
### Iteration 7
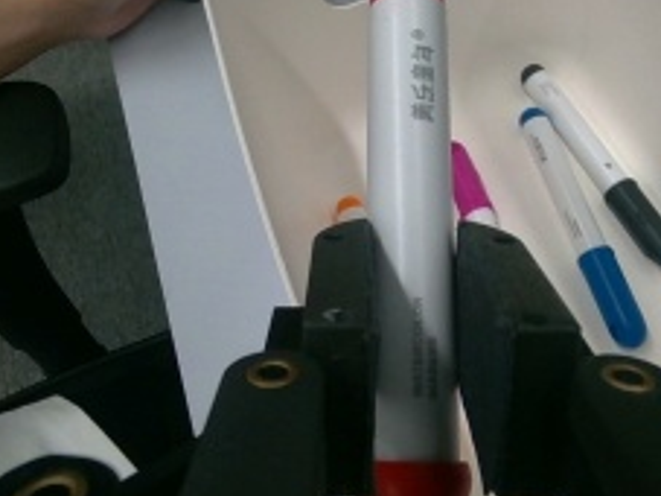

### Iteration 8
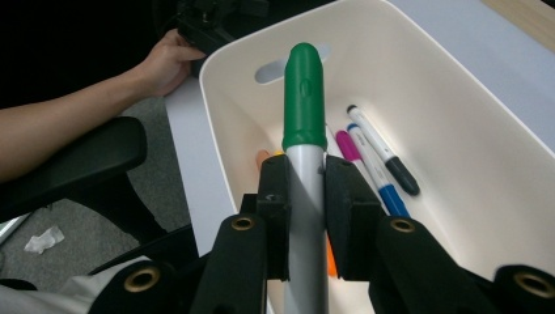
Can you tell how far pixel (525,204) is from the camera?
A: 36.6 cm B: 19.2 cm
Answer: B
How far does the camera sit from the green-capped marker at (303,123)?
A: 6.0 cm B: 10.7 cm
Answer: B
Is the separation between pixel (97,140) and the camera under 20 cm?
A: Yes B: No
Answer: B
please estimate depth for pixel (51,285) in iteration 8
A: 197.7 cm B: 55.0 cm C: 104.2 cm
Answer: C
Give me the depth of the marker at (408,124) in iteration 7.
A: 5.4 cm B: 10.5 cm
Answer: B
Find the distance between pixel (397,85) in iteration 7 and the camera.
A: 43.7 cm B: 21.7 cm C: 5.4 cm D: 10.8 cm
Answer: D
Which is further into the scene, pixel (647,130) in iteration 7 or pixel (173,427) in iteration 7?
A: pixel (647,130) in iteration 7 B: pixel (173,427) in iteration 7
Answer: B
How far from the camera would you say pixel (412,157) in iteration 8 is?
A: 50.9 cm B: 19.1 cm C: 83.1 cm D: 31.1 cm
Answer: D
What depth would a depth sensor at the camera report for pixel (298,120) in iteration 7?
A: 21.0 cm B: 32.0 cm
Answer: B
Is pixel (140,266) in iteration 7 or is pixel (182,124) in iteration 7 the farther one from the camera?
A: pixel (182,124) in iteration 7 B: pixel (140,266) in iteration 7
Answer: B
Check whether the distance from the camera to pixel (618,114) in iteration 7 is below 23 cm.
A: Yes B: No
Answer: B
